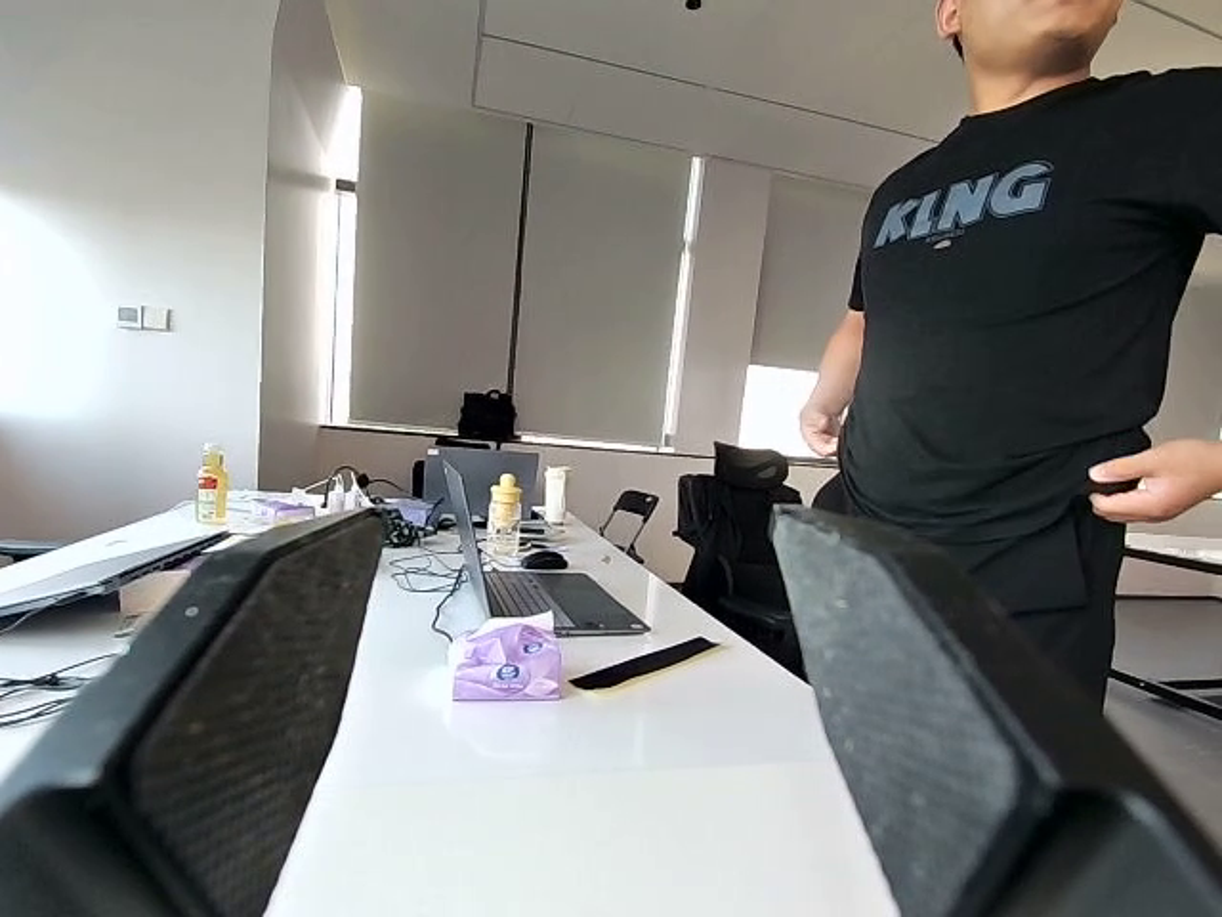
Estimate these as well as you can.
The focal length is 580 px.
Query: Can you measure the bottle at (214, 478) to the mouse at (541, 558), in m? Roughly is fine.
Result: 0.8
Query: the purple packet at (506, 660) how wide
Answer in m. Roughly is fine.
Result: 0.1
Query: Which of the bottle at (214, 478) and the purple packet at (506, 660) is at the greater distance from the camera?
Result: bottle
